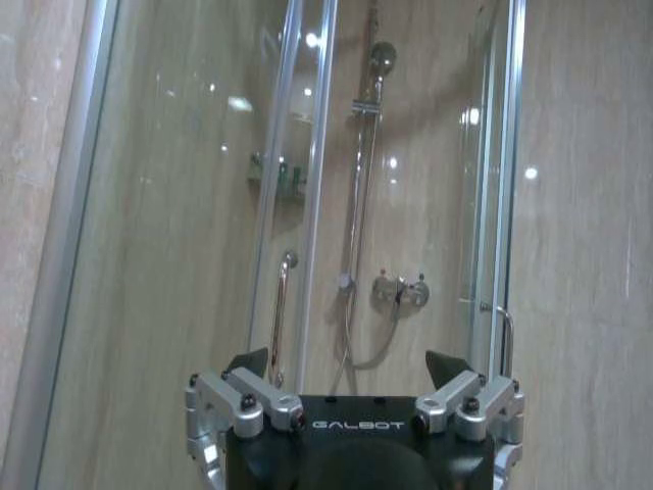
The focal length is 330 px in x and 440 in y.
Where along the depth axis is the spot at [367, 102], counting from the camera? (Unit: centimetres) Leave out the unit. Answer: 123.3
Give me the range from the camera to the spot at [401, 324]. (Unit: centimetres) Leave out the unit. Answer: 113.6
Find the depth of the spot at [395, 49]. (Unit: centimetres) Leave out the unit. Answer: 128.0
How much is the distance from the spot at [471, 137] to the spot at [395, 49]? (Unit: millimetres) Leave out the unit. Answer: 391
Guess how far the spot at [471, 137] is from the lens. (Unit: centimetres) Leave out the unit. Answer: 117.7
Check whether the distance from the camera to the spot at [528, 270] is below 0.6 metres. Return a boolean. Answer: False
